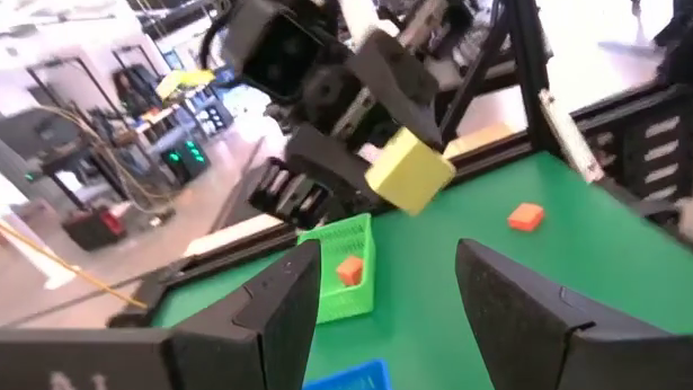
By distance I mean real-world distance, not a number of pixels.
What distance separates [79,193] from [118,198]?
1.166ft

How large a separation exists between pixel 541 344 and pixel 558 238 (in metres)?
0.41

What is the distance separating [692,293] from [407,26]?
1.099 feet

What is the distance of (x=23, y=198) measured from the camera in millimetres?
3683

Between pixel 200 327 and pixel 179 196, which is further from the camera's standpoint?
pixel 179 196

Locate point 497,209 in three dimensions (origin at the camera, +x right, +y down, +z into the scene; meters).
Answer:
(0.213, 0.020, 0.509)

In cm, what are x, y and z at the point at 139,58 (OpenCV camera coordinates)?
(-255.5, -168.9, 454.3)

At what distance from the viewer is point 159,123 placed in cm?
443.0

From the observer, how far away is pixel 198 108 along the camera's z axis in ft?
16.37

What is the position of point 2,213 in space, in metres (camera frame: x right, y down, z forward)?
(-2.968, 0.161, 3.195)

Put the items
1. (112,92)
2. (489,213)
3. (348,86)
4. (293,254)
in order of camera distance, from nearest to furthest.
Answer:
(293,254) < (348,86) < (489,213) < (112,92)

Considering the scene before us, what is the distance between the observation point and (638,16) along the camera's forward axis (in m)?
3.08

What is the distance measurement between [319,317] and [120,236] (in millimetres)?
3893

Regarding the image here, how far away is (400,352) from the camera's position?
15.03 inches

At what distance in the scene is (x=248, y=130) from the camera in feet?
17.02

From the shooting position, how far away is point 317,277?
9.7cm

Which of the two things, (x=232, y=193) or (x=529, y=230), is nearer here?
(x=529, y=230)

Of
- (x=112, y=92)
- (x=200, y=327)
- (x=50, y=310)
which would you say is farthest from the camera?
(x=112, y=92)

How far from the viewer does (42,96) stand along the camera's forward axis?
13.059 ft

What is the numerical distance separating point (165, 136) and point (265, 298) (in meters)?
4.88

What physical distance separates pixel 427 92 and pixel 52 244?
183.10 inches

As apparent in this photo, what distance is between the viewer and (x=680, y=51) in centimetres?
53.2

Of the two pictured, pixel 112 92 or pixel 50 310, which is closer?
pixel 50 310
